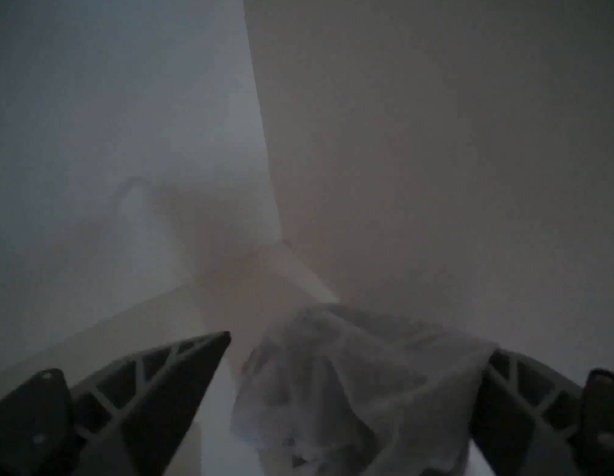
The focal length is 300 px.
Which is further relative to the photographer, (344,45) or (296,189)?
(296,189)

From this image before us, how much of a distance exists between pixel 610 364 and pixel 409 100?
18.2 centimetres

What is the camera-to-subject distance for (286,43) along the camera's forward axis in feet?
0.845

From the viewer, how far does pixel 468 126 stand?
142mm

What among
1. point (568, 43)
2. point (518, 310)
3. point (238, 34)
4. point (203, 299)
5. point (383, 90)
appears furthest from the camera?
point (203, 299)

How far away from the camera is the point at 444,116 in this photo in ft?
0.499

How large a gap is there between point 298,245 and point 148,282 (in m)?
0.218

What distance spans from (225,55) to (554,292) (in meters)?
0.367

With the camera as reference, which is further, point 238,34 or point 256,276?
point 256,276

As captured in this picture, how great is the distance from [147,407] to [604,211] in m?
0.172

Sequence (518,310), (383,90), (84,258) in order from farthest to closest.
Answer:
1. (84,258)
2. (383,90)
3. (518,310)

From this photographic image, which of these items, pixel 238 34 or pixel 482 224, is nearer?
pixel 482 224

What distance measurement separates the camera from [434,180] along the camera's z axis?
17.6 centimetres

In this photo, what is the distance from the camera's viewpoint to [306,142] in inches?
11.72

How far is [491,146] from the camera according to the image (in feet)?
0.443

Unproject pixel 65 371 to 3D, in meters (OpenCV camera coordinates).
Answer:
(-0.324, 0.173, 0.344)

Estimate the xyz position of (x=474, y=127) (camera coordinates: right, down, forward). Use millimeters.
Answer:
(84, -57, 139)

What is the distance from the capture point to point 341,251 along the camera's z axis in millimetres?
321

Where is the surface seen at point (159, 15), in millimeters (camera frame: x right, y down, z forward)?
(-148, -220, 264)

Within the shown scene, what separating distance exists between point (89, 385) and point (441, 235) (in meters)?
0.191

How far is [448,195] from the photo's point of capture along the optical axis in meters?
0.170

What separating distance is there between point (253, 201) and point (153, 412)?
15.07 inches

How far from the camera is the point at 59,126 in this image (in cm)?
26.7
